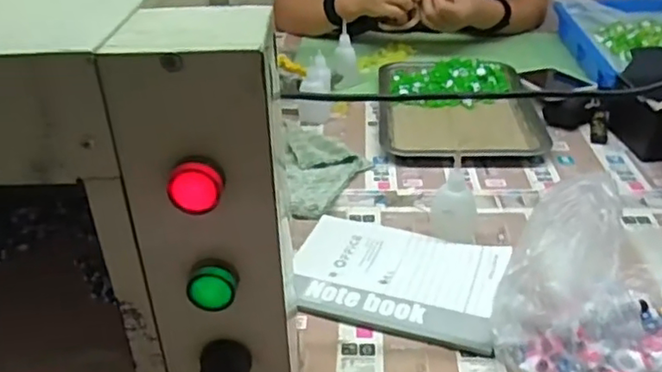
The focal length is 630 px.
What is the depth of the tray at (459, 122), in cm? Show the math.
Edges: (378, 119), (543, 120)
Physical size: about 23.7 cm
Apparent size = sqrt((543 - 378)^2 + (120 - 119)^2) = 165 px
Distance = focal length * physical size / apparent size = 630 * 23.7 / 165 = 90.5 cm
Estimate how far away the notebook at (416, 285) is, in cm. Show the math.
Edges: (293, 258), (494, 299)
Physical size: about 19.1 cm
Apparent size = sqrt((494 - 293)^2 + (299 - 258)^2) = 205 px
Distance = focal length * physical size / apparent size = 630 * 19.1 / 205 = 58.7 cm
